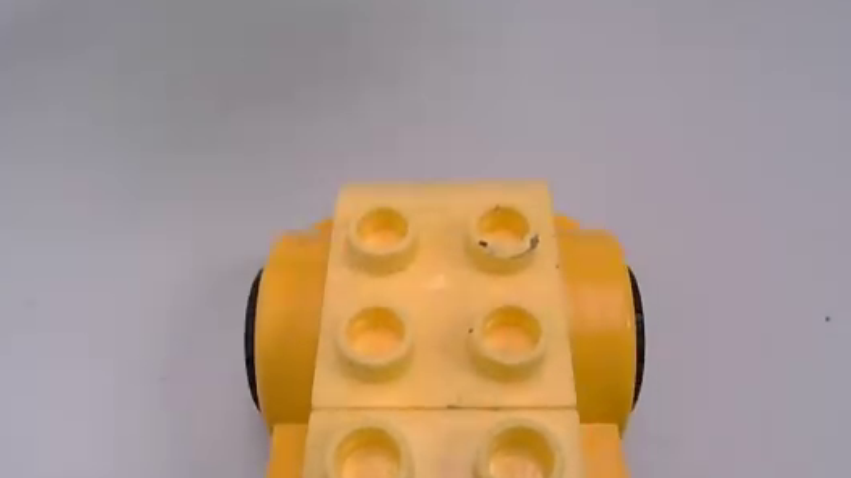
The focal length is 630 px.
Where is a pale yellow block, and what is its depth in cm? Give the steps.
Position in the image: (430, 259)
Edges: (325, 295), (562, 295)
Apparent span = 562 − 325 = 237 px
Physical span ≈ 3.1 cm
Depth = focal length × physical span / apparent span = 630 × 3.1 / 237 = 8.2 cm
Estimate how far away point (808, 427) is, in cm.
11.4
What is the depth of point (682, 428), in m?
0.115
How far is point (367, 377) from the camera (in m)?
0.077
